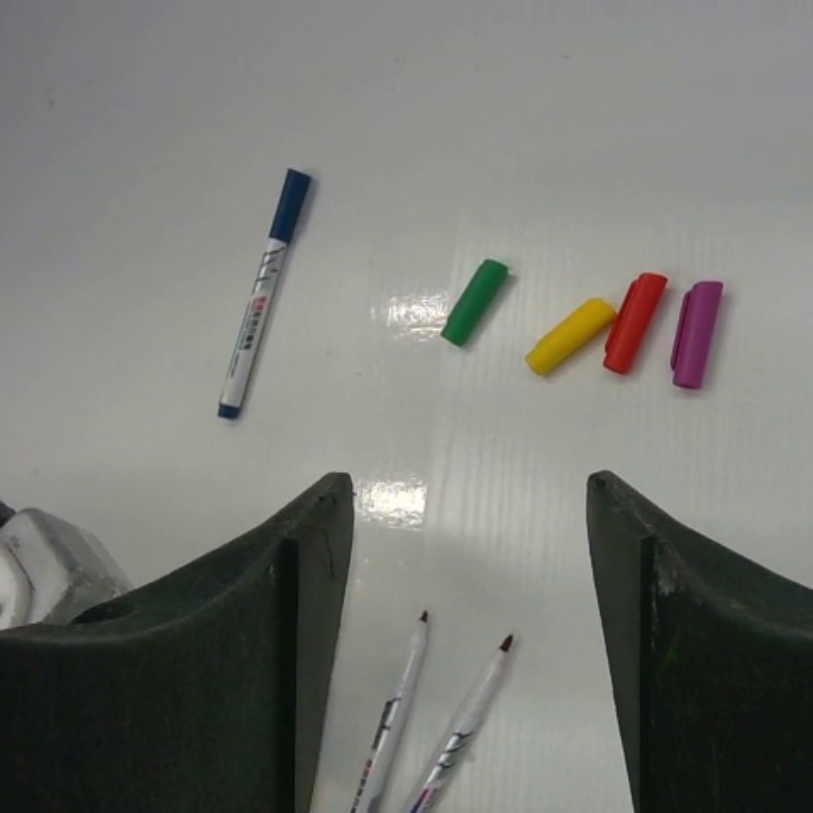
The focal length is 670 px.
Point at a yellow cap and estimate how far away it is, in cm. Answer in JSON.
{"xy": [591, 317], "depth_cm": 27.5}
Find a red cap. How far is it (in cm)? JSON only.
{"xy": [644, 292], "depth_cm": 26.6}
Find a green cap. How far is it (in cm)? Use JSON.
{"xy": [490, 275], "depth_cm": 29.8}
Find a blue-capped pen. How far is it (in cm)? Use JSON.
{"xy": [298, 182], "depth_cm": 35.8}
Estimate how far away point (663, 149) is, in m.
0.28
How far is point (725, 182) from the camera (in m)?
0.27
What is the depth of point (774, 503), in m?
0.24
